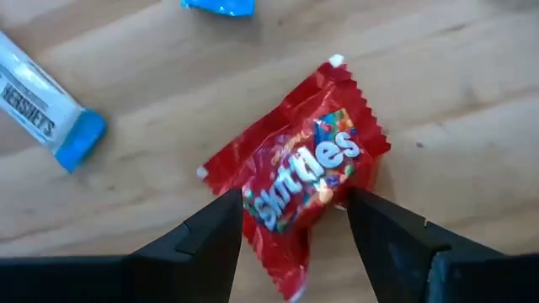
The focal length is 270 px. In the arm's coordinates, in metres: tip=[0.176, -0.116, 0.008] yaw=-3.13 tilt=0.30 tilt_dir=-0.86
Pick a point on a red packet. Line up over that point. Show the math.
Red packet: at (252, 202)
Spot straight below the gripper: (300, 198)
Offset right in the image ≈ -0.020 m
Offset up in the image ≈ -0.003 m
Image right, in the arm's axes = (cos(yaw), sin(yaw)) = (cos(-3.13), sin(-3.13)) = (-1.000, -0.012)
Image up, in the arm's axes = (-sin(yaw), cos(yaw)) = (0.012, -1.000)
Move = offset right × image right + offset up × image up = -0.020 × (-1.000, -0.012) + (-0.003) × (0.012, -1.000) = (0.020, 0.003) m
New position = tip + move = (0.176, -0.116) + (0.020, 0.003) = (0.196, -0.113) m
Distance to move = √(0.020² + 0.003²) = 0.02022 m
Lined up before the move (within 0.02 m)? 0.02022 ≥ 0.02, so no
